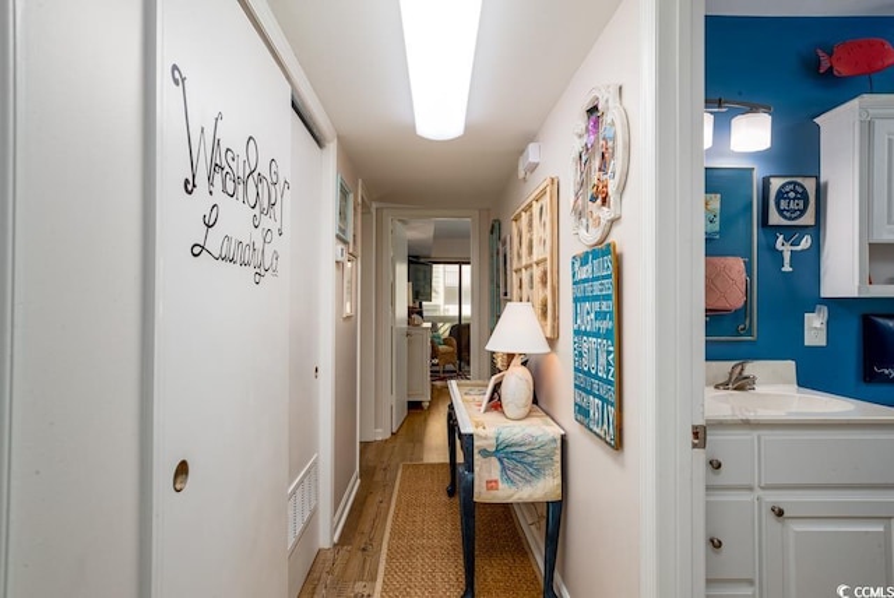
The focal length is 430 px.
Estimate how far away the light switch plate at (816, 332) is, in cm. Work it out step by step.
Edges: (815, 313), (815, 347)
Physical size ≈ 15.2 cm
Size in the image = 347 - 313 = 34 px
Depth = focal length × physical size / size in the image = 430 × 15.2 / 34 = 192.2 cm
